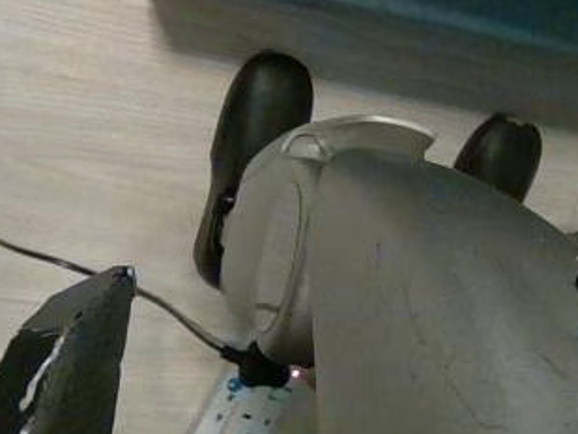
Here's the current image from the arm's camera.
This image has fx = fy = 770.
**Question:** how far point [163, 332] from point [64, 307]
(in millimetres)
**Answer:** Best guess: 574 millimetres.

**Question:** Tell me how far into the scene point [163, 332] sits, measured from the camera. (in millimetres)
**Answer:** Close to 659 millimetres.

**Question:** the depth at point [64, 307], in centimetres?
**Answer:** That's 9.8 centimetres.

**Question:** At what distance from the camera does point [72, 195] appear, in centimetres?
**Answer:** 61.1 centimetres, roughly.

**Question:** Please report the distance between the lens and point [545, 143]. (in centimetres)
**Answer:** I'd estimate 65.4 centimetres.

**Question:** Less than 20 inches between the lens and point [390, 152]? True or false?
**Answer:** true

